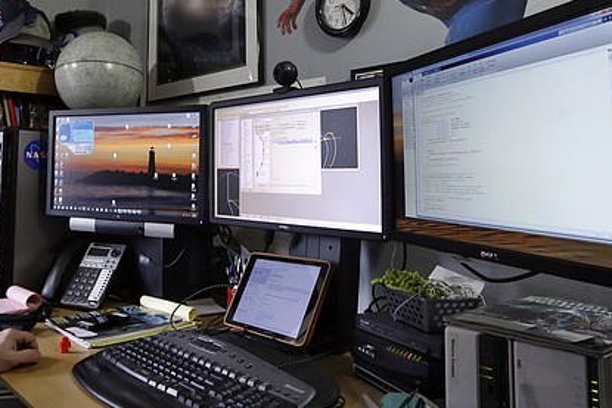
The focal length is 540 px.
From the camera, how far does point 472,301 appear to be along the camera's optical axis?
3.67 feet

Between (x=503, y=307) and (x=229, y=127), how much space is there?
798 millimetres

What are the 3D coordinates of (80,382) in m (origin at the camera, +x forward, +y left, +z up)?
(1.04, 0.44, -0.34)

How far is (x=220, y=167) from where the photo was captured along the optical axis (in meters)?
1.50

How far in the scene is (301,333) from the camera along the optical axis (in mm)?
1207

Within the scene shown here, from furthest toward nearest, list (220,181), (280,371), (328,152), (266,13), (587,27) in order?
(266,13)
(220,181)
(328,152)
(280,371)
(587,27)

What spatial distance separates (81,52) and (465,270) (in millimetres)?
1643

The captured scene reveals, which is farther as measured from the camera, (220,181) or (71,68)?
(71,68)

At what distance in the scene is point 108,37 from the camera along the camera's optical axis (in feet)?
6.98

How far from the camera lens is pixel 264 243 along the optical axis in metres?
1.80

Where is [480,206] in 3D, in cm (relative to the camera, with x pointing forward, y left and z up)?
(98, -29, 0)

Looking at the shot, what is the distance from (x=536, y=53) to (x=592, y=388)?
0.46 meters

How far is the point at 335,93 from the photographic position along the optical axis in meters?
1.24

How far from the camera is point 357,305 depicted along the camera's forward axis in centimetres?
130

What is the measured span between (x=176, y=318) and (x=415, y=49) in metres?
1.01

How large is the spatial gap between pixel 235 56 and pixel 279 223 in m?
0.97

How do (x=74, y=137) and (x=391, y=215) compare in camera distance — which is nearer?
(x=391, y=215)

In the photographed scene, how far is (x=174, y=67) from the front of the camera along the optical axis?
2.34 meters

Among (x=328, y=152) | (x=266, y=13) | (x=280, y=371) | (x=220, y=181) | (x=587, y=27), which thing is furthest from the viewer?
(x=266, y=13)

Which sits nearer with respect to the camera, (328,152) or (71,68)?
(328,152)

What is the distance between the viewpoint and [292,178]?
1.33 m

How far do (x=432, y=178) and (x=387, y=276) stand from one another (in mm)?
231

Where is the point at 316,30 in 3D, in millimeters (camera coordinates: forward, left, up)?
(1816, -31, 596)
